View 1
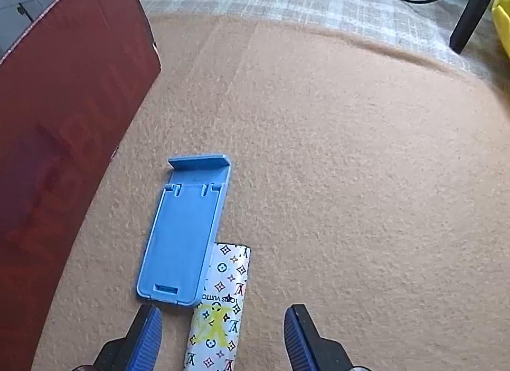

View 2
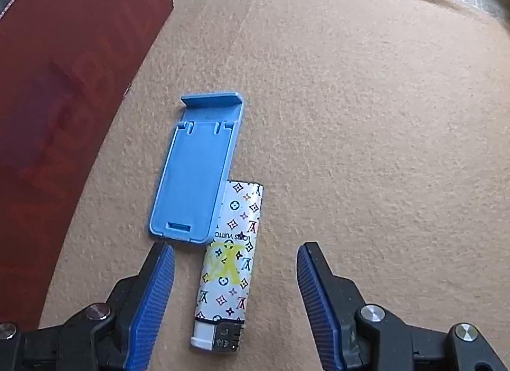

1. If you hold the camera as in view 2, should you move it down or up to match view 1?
up
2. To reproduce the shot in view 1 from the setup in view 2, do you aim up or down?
up
